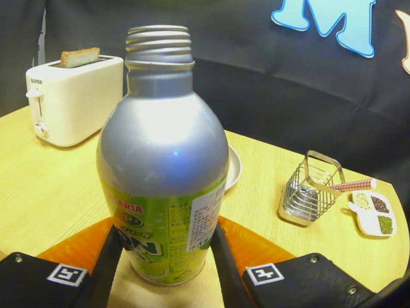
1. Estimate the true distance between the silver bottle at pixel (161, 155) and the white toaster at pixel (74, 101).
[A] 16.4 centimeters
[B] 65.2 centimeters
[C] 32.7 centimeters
[C]
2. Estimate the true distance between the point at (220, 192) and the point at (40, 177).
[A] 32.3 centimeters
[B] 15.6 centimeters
[A]
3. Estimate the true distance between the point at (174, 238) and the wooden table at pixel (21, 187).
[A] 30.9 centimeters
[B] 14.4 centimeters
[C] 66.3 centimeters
[A]
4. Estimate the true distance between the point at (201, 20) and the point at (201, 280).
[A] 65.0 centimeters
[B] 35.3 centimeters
[A]
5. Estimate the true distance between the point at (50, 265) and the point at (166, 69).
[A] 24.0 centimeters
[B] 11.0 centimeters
[B]
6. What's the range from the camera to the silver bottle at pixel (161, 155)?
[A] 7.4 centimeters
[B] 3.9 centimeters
[A]
